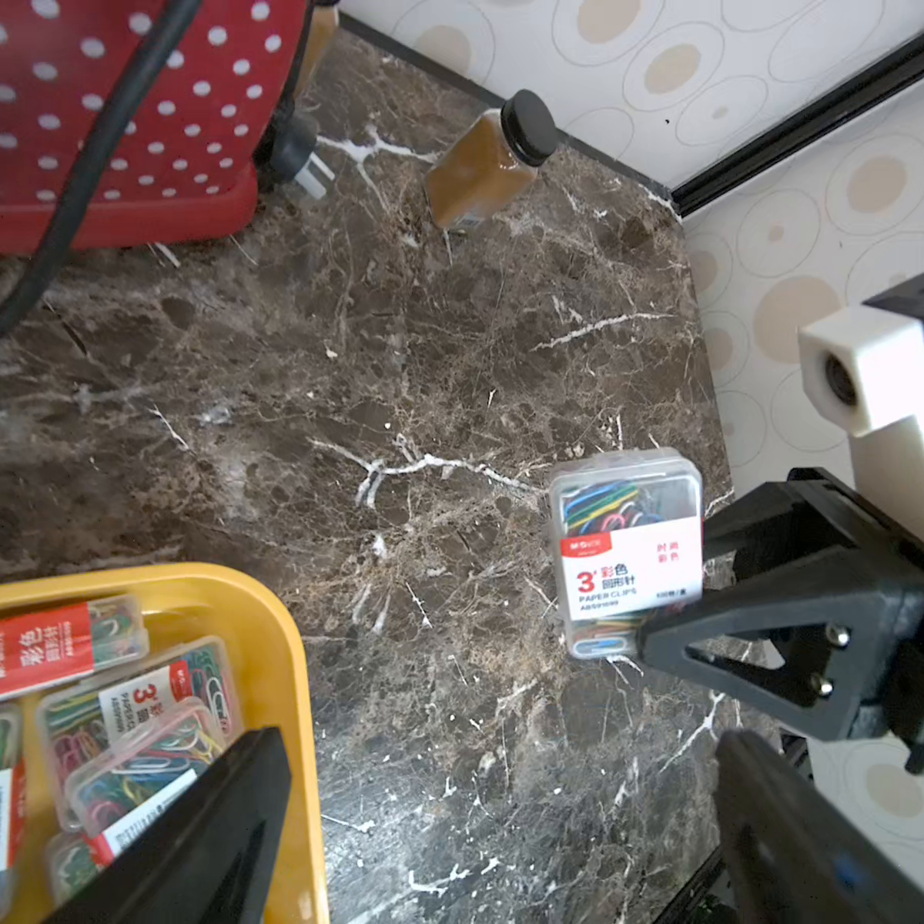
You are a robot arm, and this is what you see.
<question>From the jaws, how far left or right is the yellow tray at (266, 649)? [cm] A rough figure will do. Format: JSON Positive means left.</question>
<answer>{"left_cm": 11}</answer>
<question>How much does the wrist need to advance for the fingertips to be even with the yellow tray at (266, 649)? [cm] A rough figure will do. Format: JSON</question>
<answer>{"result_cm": 12}</answer>
